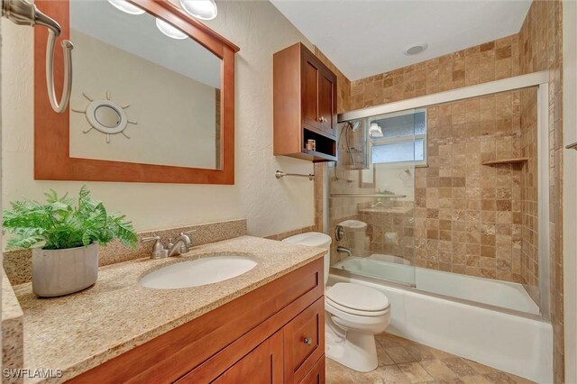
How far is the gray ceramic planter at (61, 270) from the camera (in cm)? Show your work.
Edge pixels: (31, 270), (98, 270)
Real span ≈ 17.3 cm
Apparent span = 98 - 31 = 67 px
Focal length ≈ 240 px
Depth = focal length × real span / apparent span = 240 × 17.3 / 67 = 62.0 cm
